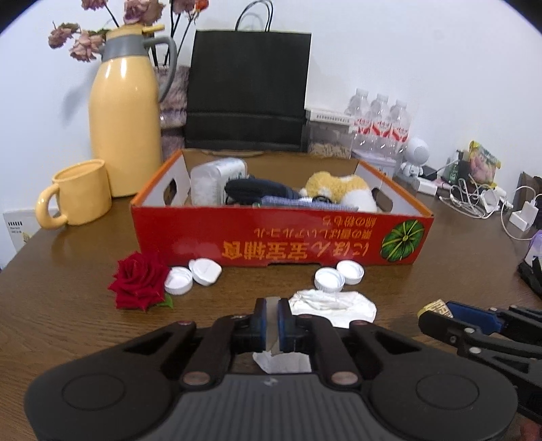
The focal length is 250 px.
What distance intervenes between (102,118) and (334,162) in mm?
417

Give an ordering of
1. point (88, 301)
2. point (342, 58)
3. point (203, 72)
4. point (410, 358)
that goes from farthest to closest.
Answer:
point (342, 58)
point (203, 72)
point (88, 301)
point (410, 358)

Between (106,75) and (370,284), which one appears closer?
(370,284)

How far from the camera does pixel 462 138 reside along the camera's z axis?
62.2 cm

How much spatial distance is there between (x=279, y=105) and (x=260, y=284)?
1.340 feet

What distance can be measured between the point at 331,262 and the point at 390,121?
0.531 metres

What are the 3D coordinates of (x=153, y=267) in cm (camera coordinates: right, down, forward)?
(-10.2, 1.9, 20.0)

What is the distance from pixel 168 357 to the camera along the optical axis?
68 millimetres

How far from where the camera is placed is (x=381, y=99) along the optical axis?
21.43 inches

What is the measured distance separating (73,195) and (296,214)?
0.317 m

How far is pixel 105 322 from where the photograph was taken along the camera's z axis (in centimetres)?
17.8

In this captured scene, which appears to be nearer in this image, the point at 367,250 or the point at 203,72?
the point at 367,250

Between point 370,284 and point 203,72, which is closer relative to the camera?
point 370,284

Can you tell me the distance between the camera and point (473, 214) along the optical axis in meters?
0.503

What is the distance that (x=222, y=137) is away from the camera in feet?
1.671

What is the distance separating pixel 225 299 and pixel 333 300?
9.5 cm

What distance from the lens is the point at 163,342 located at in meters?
0.080

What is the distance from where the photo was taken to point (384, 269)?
0.912 feet

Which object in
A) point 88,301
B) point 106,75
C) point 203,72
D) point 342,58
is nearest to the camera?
point 88,301

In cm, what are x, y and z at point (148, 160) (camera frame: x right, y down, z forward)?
(-21.9, -15.0, 39.3)

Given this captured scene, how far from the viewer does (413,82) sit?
1.748 ft

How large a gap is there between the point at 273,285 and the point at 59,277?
24.7cm

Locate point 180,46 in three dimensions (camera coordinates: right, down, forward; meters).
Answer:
(-0.229, -0.498, 0.454)
